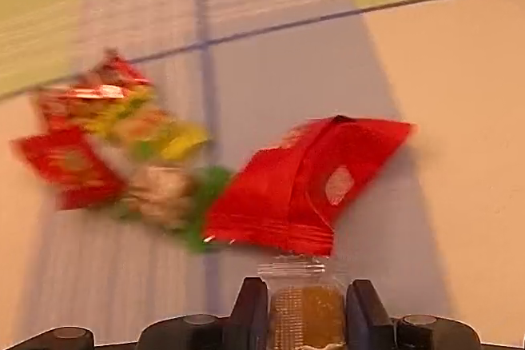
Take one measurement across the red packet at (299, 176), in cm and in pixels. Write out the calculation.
True size ≈ 3.4 cm
Edges: (261, 150), (345, 207)
Size in the image = √((345 - 261)² + (207 - 150)²) = 102 px
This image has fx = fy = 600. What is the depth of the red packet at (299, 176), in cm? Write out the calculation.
Depth = focal length × true size / size in the image = 600 × 3.4 / 102 = 20.0 cm
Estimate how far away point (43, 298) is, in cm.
19.7
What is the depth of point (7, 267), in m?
0.208
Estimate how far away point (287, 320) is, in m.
0.125
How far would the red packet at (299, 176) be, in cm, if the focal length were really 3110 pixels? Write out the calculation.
Depth = focal length × true size / size in the image = 3110 × 3.4 / 102 = 103.7 cm
